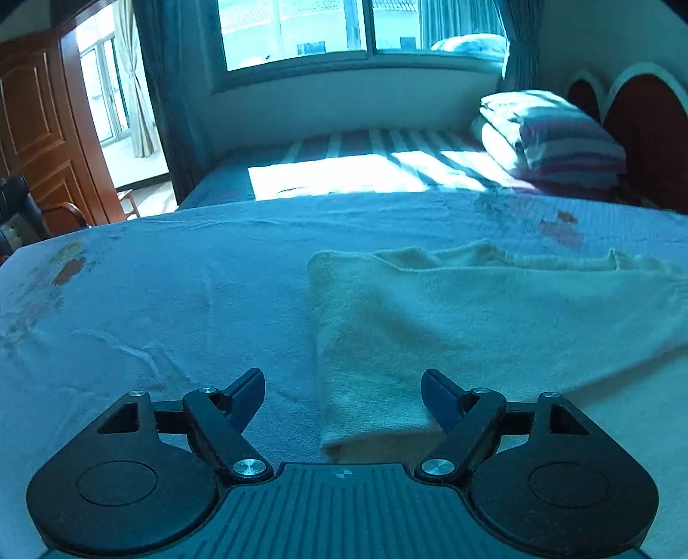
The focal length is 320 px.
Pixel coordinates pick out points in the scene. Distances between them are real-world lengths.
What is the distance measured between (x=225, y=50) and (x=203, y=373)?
1908 mm

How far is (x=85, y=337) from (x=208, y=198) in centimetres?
96.4

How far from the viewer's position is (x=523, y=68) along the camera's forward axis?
45.20 inches

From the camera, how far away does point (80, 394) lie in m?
0.170

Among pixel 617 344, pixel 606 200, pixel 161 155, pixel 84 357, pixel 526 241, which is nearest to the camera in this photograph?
pixel 617 344

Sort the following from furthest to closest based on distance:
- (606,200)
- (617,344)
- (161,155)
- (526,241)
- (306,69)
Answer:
(161,155)
(306,69)
(606,200)
(526,241)
(617,344)

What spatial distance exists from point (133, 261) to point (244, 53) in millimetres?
1761

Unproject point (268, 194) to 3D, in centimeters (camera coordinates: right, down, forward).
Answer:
(-25.2, -34.3, 101.0)

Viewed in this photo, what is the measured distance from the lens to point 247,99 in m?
1.417

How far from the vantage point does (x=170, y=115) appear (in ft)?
4.294

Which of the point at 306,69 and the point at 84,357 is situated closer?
the point at 84,357

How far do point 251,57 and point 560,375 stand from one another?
2001 mm

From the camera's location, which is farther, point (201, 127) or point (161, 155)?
point (161, 155)

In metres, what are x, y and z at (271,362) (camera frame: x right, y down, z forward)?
(-0.044, 0.039, 0.188)

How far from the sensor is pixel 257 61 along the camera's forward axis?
4.671ft

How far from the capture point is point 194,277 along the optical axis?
26.1 cm

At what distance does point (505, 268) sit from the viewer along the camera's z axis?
0.234 metres

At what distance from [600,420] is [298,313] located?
0.205 metres

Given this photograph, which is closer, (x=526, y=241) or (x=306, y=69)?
(x=526, y=241)

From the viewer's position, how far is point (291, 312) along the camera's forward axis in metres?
0.219

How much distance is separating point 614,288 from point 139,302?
0.413 m

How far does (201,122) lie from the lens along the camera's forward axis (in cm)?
146.8

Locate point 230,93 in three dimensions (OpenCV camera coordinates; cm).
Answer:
(-61.2, -109.3, 139.0)
